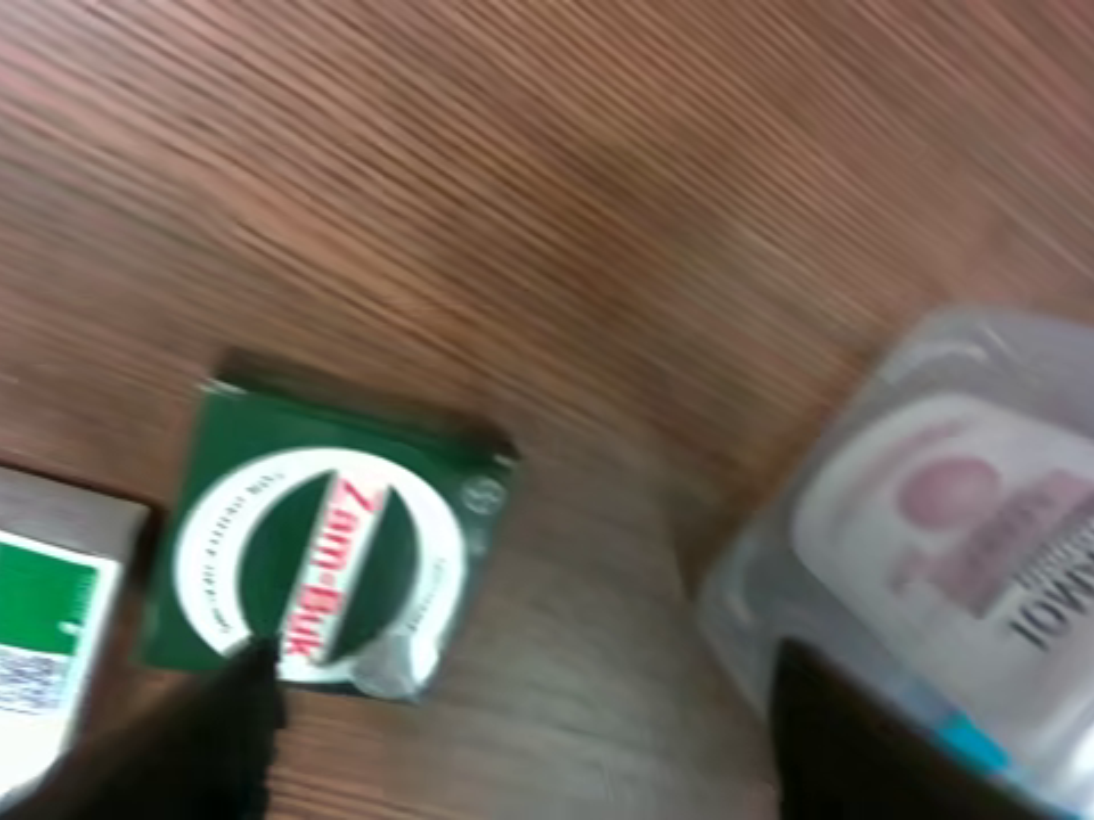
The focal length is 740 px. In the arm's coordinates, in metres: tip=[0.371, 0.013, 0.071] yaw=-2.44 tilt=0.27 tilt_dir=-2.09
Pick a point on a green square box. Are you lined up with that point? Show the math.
Green square box: at (343, 493)
Where the gripper would land: (452, 479)
Gap right in the image ≈ -0.021 m
Gap up in the image ≈ 0.000 m
Image right, in the arm's axes = (cos(yaw), sin(yaw)) = (cos(-2.44), sin(-2.44)) = (-0.764, -0.645)
Image up, in the arm's axes = (-sin(yaw), cos(yaw)) = (0.645, -0.764)
Move = gap right × image right + gap up × image up = -0.021 × (-0.764, -0.645) + 0.000 × (0.645, -0.764) = (0.016, 0.014) m
Target = tip + move = (0.371, 0.013) + (0.016, 0.014) = (0.387, 0.027) m
Length of the move = √(0.016² + 0.014²) = 0.021 m
Lined up (within 0.02 m)? 0.021 ≥ 0.02, so no
